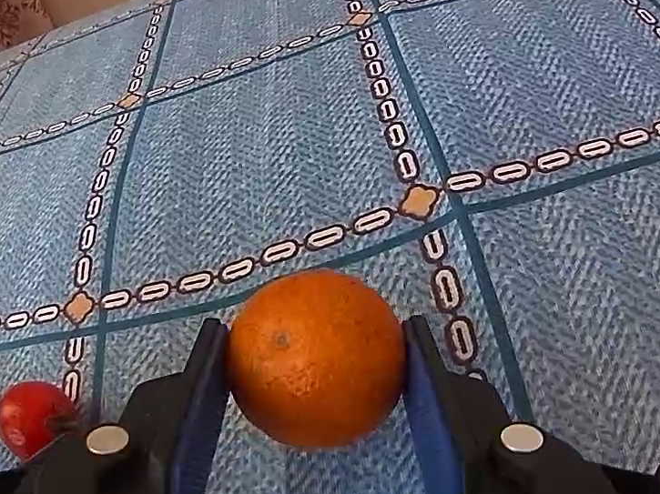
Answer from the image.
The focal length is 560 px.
**Question:** I need the width of the orange. Give it in m. No need to be exact. Just the number.
**Answer:** 0.03

**Question:** How much is the distance from the orange at (317, 347) to the small red tomato at (34, 408) in m? No need to be exact. Just the number.
**Answer:** 0.10

**Question:** Which of these is closer to the viewer: the small red tomato or the orange?
**Answer:** orange

